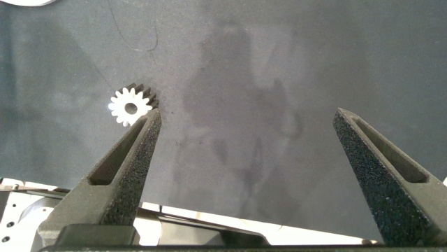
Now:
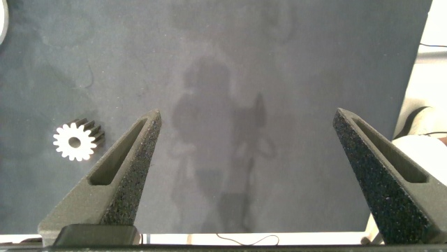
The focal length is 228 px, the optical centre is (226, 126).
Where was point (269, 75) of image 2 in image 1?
[348, 67]
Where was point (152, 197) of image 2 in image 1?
[195, 174]
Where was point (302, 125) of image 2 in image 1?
hidden
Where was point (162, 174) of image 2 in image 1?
[209, 154]
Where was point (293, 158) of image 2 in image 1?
[348, 160]
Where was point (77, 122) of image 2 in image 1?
[136, 88]
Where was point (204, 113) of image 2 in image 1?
[267, 97]
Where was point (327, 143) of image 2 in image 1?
hidden
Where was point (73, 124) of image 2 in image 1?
[133, 89]
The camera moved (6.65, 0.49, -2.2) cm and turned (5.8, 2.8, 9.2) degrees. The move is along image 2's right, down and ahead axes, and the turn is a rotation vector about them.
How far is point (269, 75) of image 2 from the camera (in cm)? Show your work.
Same point in image 1: (348, 67)
Lens distortion: small
Corrected for the turn = (348, 67) rotated by (-5.8, -2.8, -9.2) degrees = (323, 75)
Shift in x = 323 - 269 = 54 px
Pixels from centre = 323 - 226 = 97 px
Depth = (focal length * move right - pixels from centre * move ahead) / shift = (228 * 6.65 - 97 * (-2.2)) / 54 = (1516.2 - (-213.4)) / 54 = 1729.6 / 54 = 32.0 cm
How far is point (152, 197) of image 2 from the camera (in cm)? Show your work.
Same point in image 1: (195, 174)
Lens distortion: small
Corrected for the turn = (195, 174) rotated by (-5.8, -2.8, -9.2) degrees = (193, 205)
Shift in x = 193 - 152 = 41 px
Pixels from centre = 193 - 226 = -33 px
Depth = (focal length * move right - pixels from centre * move ahead) / shift = (228 * 6.65 - (-33) * (-2.2)) / 41 = (1516.2 - 72.6) / 41 = 1443.6 / 41 = 35.2 cm
